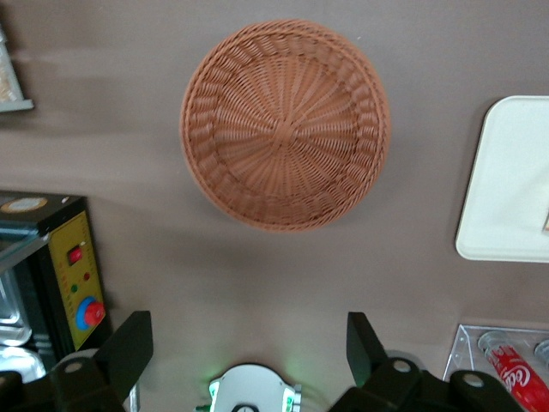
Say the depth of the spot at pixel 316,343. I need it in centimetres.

Around 67.5 centimetres.

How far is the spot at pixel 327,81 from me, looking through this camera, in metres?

Around 0.471 metres.

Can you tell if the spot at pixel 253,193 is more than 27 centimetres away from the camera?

Yes.

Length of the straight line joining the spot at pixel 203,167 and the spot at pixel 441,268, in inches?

Around 17.5 inches.

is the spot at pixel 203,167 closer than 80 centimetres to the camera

Yes.

